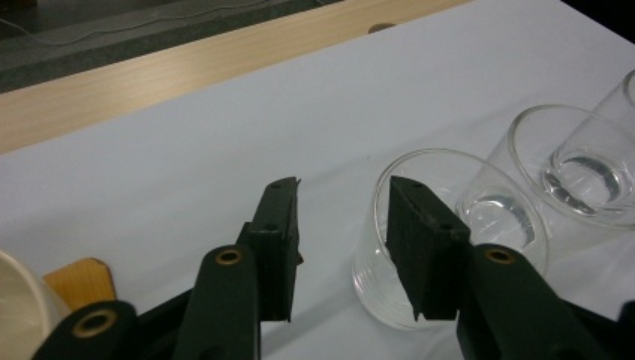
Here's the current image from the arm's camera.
### Does the spot at pixel (x=571, y=261) sit beyond the 30 centimetres mark from the camera? True or false?
false

### Quick one: the spot at pixel (x=387, y=47) or the spot at pixel (x=620, y=233), which is farther out from the camera?
the spot at pixel (x=387, y=47)

### What is the depth value of the spot at pixel (x=623, y=68)? In centimetres, please. Round it. Don't use digits.
thirty-four centimetres

### In this photo, does the spot at pixel (x=306, y=155) lie less than 54 centimetres from the point the shot was taken from? True or false?
true

### How far is the spot at pixel (x=623, y=68) from the spot at pixel (x=387, y=47)? In centimetres, please. Round it. Don't use digits.
twenty-five centimetres

### What's the camera's distance to the spot at pixel (x=27, y=281)? In centimetres, please. Round it. Don't use digits.
thirteen centimetres

